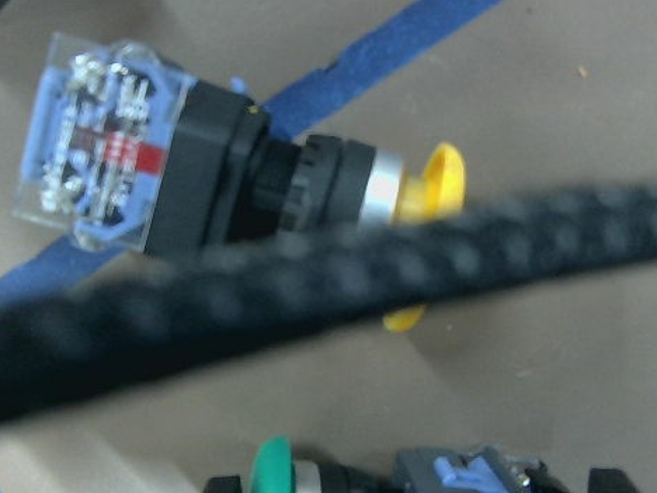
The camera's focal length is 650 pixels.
Estimate how far from the lens point (x=9, y=257) is.
Approx. 5.7 in
How far away from the viewer does point (x=214, y=18) sit?
Approx. 5.5 in
Checking: how far is point (x=614, y=253) from my camera right now?
Approx. 5.9 in
So how far away from us is point (x=503, y=152) in this picture?
Approx. 5.8 in
From the camera, how far is point (x=118, y=488)?
Approx. 6.1 in
What depth would a depth sensor at the camera report for point (x=500, y=77)?
Approx. 5.7 in
